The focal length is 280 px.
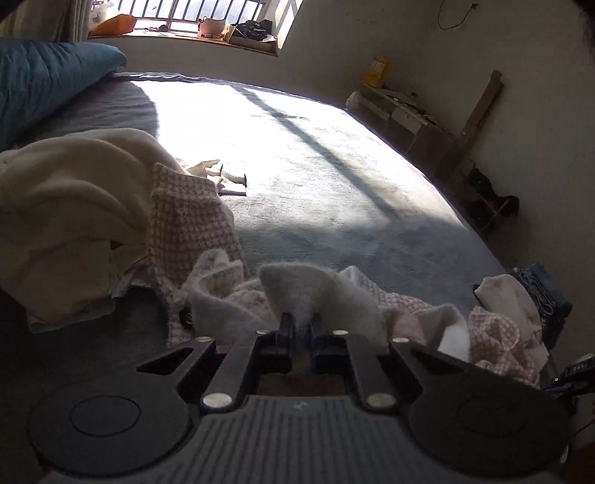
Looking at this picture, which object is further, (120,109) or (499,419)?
(120,109)

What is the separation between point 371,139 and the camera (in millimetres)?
1182

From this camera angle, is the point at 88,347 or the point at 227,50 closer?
the point at 88,347

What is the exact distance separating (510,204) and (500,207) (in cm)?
7.6

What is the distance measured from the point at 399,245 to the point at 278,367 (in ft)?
1.905

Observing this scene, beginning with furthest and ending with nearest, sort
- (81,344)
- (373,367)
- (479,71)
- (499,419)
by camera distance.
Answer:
(479,71) → (81,344) → (373,367) → (499,419)

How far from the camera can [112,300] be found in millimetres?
298

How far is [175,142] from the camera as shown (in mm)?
581

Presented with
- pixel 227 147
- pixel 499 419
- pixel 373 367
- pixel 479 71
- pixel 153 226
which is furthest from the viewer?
pixel 479 71

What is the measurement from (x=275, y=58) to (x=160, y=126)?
1.396 meters

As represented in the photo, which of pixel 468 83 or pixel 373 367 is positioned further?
pixel 468 83

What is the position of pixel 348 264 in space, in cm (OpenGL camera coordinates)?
(9.0, -1.2, -50.6)

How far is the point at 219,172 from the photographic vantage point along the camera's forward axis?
1.777 feet

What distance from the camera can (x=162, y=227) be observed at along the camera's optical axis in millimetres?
362

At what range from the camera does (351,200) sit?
2.214 ft

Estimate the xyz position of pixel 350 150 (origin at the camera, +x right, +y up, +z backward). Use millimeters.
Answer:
(185, 384, -938)

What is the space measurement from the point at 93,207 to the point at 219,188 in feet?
0.863

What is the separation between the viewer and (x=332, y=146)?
899 mm

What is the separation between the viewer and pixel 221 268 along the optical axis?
34.1 centimetres

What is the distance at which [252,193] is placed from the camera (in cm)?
54.8

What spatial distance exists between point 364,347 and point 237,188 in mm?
500

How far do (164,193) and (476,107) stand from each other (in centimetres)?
207.9

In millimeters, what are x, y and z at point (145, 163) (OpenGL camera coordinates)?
(-236, 146, -365)
